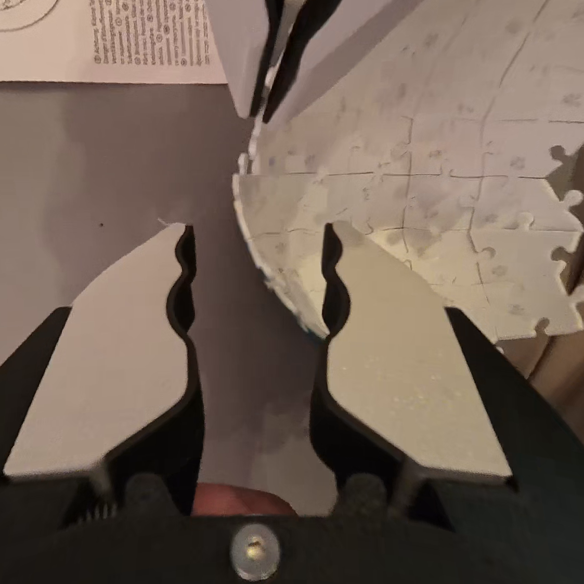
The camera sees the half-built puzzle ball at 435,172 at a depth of 172 mm.
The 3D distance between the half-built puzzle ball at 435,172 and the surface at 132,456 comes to 154 mm.
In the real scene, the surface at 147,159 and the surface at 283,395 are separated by 127 mm, point to point.
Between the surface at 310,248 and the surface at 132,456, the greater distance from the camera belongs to the surface at 310,248.
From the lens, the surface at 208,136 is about 175 mm away.
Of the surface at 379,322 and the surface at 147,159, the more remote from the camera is the surface at 147,159.
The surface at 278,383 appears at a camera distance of 208 mm.
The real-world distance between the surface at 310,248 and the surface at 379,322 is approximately 76 mm.
